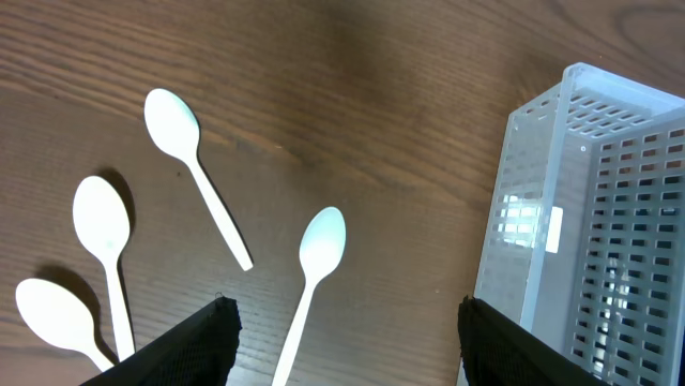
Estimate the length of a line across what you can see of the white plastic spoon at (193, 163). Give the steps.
Actual size: about 16.9 cm
Edge pixels: (152, 90), (252, 265)
Size in pixels = sqrt((252 - 152)^2 + (265 - 90)^2) = 202 px
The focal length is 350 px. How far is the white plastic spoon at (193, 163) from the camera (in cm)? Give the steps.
Distance = focal length * actual size / size in pixels = 350 * 16.9 / 202 = 29.3 cm
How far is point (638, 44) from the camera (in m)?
0.39
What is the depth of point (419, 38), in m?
0.34
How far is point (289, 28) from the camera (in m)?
0.32
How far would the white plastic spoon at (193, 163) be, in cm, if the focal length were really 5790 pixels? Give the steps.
Distance = focal length * actual size / size in pixels = 5790 * 16.9 / 202 = 484.4 cm
